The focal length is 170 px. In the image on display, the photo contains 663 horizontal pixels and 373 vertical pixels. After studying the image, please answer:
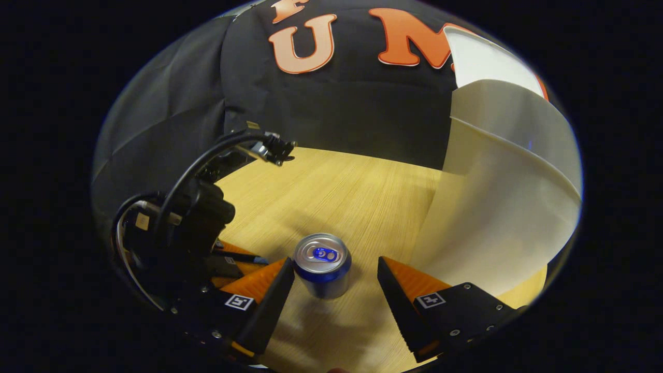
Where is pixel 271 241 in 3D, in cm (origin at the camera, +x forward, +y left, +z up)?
(29.6, 12.1, -11.2)

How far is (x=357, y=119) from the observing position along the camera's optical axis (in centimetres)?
51.9

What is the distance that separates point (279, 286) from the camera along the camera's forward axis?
0.103 m

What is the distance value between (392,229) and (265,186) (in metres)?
0.372

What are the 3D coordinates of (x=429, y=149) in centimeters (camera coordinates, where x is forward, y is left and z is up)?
(48.9, -33.5, 16.2)

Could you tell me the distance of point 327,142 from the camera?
0.618 meters

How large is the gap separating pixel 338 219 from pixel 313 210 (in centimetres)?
6.7

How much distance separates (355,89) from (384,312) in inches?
25.51

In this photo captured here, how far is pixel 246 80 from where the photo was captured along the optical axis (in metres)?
0.440

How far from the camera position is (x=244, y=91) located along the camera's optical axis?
1.542ft

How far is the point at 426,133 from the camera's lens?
45.6cm

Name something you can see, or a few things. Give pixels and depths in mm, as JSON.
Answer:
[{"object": "pop can", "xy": [322, 263], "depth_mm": 151}, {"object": "wooden desktop", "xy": [357, 191], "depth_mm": 421}]

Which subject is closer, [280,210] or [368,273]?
[368,273]

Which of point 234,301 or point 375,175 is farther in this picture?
point 375,175

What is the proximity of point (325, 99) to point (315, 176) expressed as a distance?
1.044 ft

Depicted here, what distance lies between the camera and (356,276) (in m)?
0.229

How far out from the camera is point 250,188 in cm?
46.6

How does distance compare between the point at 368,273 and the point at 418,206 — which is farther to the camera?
the point at 418,206
